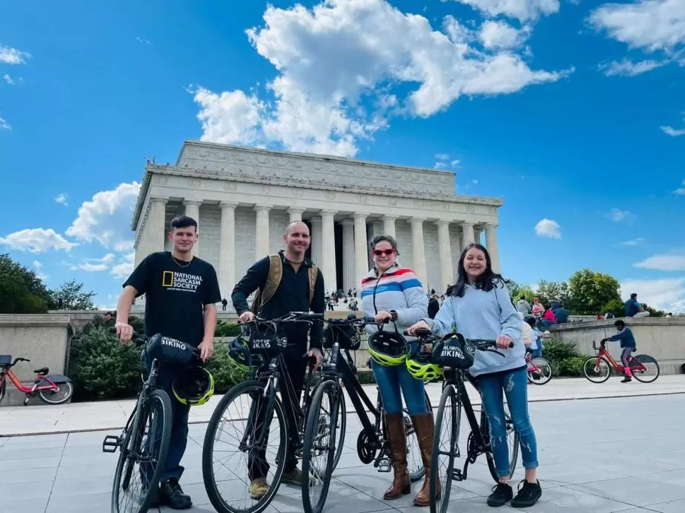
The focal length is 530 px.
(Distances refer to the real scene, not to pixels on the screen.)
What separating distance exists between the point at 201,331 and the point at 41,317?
10.8 m

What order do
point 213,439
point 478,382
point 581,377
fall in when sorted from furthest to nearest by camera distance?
point 581,377 > point 478,382 > point 213,439

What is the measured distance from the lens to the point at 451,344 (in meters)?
4.01

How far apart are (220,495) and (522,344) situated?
2706mm

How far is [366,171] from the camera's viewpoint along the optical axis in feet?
190

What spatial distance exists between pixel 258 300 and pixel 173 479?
1.70m

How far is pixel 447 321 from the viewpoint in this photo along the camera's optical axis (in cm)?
467

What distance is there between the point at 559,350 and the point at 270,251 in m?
35.8

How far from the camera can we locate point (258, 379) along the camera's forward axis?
411cm

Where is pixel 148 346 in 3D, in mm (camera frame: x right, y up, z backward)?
(-1469, -681, -4042)

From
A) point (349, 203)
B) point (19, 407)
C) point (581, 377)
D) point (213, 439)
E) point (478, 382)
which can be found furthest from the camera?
point (349, 203)

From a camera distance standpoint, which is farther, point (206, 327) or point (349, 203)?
point (349, 203)

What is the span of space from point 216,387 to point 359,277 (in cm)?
3915

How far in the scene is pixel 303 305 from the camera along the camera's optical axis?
5.10 metres

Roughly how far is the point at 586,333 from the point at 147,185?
1627 inches

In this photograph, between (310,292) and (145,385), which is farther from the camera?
(310,292)

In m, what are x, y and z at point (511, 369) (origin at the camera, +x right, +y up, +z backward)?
(1.41, -0.95, -4.41)

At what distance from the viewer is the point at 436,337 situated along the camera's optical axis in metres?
4.33

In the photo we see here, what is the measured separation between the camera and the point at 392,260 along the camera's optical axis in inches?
192

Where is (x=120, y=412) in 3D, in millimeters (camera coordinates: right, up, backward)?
(-4492, -3151, -10822)

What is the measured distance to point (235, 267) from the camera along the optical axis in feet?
168

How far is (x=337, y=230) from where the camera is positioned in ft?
193

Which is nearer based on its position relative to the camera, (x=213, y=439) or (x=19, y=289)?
(x=213, y=439)
